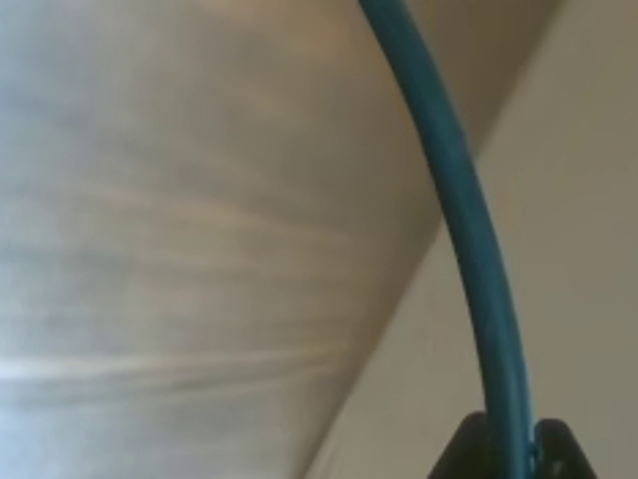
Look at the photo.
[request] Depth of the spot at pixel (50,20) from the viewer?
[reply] I'd say 43.7 cm.
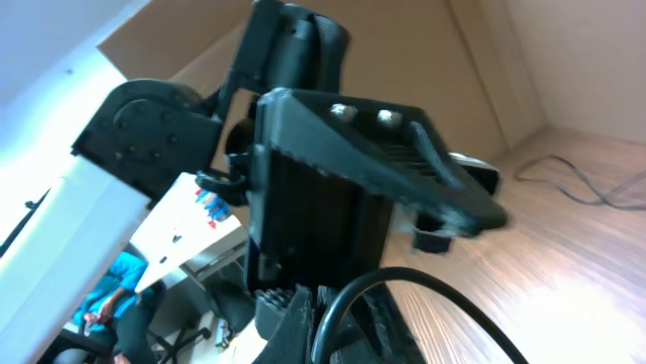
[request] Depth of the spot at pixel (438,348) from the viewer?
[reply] I'd say 53.2 cm.
